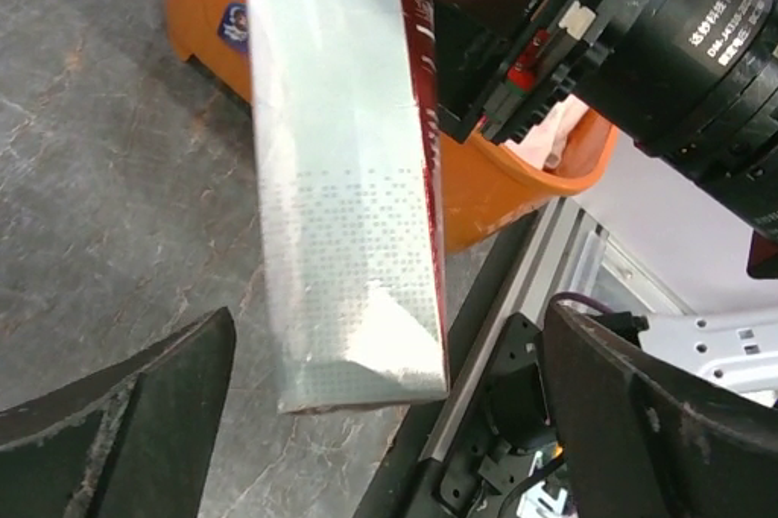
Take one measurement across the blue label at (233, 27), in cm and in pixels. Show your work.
Real size ~ 3.4 cm
Edge pixels: (233, 2), (233, 47)
Size in the image = 47 - 2 = 45 px
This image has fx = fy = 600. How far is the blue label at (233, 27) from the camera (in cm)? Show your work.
Distance from the camera = focal length * real size / size in the image = 600 * 3.4 / 45 = 45.3 cm
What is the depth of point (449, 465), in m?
0.449
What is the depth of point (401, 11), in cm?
14.8
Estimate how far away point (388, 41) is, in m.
0.145
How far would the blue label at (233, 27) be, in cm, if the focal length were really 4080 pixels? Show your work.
Distance from the camera = focal length * real size / size in the image = 4080 * 3.4 / 45 = 308.3 cm
